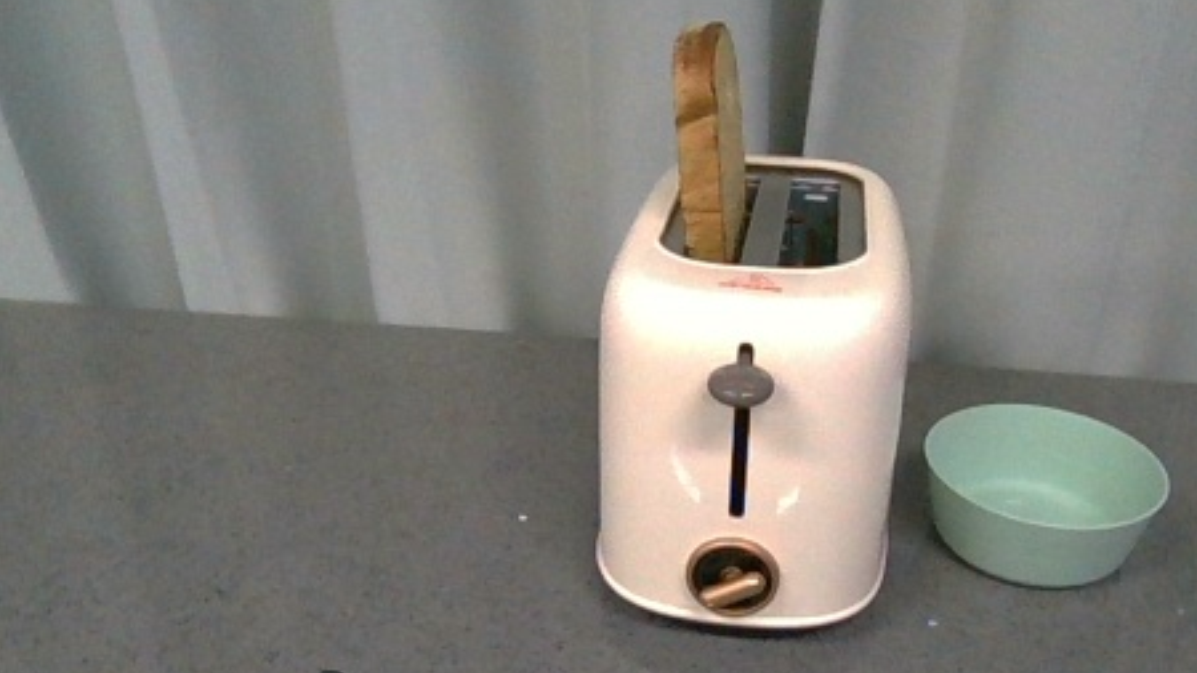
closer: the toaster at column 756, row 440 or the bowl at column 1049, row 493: the toaster
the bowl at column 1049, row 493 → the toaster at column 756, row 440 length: 9.7in
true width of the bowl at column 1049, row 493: 4.5in
